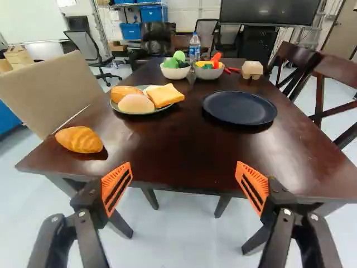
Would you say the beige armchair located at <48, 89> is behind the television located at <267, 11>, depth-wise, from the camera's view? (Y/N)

N

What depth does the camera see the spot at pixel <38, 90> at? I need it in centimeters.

~54.2 cm

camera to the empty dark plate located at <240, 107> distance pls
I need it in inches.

~19.1 in

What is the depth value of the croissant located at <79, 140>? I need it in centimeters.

~31.1 cm

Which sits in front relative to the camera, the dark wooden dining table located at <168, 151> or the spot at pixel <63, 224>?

the spot at pixel <63, 224>

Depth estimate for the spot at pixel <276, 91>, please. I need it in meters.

~0.607 m

